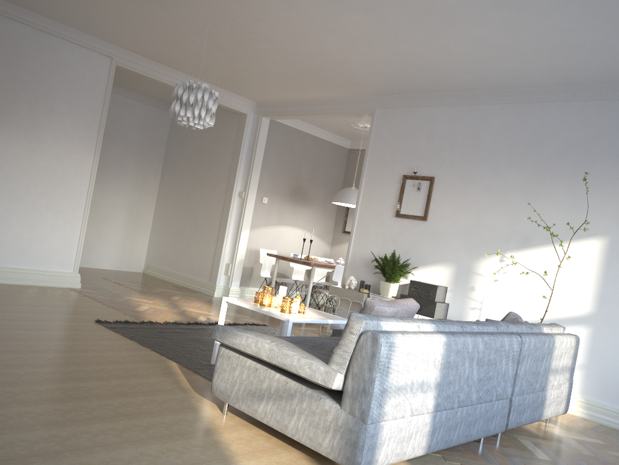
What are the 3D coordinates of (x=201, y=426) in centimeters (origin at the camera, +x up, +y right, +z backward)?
(-99, -55, -285)

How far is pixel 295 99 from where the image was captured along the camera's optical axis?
24.1 ft

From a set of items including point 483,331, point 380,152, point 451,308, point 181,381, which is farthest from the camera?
point 380,152

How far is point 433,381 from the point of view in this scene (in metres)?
2.73

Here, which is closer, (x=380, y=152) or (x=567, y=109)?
(x=567, y=109)

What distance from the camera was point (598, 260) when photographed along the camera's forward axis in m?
4.73

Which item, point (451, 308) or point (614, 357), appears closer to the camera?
point (614, 357)

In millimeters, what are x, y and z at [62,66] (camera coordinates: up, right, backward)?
(1788, -2662, -6081)

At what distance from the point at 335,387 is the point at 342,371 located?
77 millimetres

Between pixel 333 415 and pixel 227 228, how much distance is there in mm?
5665

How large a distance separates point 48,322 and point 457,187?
13.0 feet

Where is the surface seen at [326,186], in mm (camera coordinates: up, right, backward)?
(764, 277, -9309)

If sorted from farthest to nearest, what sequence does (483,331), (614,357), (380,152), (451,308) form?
(380,152) > (451,308) > (614,357) > (483,331)

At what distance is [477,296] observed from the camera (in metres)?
5.42

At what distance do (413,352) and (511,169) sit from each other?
11.0 feet

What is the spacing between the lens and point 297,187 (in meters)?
8.84

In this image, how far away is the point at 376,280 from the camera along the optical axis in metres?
6.24

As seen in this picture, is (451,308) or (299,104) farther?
(299,104)

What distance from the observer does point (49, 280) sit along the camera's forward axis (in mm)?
6211

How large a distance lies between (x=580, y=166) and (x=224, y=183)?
479 cm

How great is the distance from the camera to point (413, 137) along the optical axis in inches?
243

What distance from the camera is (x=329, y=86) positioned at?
6450mm

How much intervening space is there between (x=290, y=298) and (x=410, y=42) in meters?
2.38
